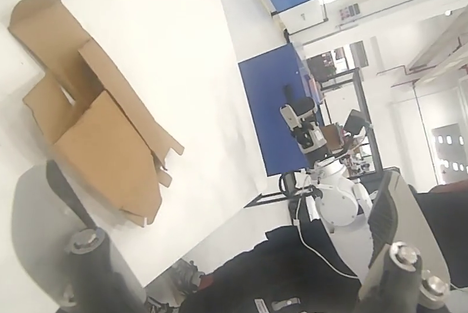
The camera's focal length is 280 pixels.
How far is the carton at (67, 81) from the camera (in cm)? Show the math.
Actual size ≈ 22.7 cm
Edges: (13, 9), (159, 205)
Size in the image = sqrt((159 - 13)^2 + (205 - 9)^2) = 244 px
Depth = focal length * actual size / size in the image = 280 * 22.7 / 244 = 26.0 cm
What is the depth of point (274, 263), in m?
0.905
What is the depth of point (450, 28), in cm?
602.8
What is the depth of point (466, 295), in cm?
54.8
